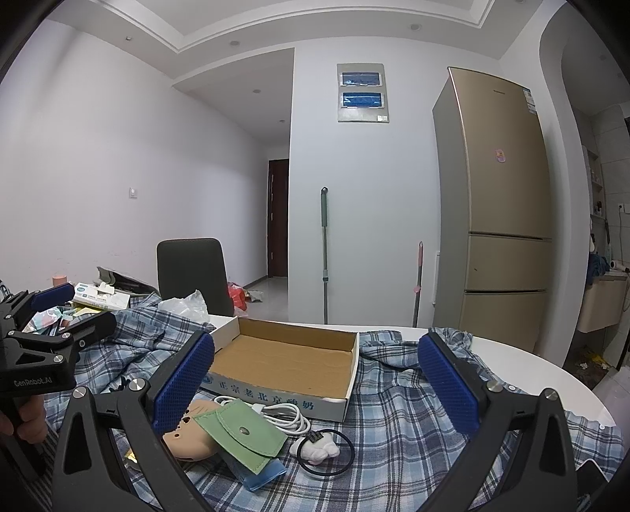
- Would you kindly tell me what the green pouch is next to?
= The green pouch is next to a bundled white cable.
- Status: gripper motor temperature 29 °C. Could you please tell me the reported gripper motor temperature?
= The reported gripper motor temperature is 29 °C.
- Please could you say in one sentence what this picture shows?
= It shows a robot gripper's view of a cluttered table in a white-walled room with a refrigerator in the background.
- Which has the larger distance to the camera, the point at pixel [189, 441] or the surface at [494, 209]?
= surface at [494, 209]
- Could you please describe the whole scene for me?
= A round white table partly covered with a plaid cloth holds an open, shallow cardboard box, with a green pouch, a white cable and other small items in front of it. Black gripper parts with blue pads reach in from the edges of the view. Behind the table are a dark chair, white walls, a tall gold-coloured refrigerator and a hallway leading to a dark door.
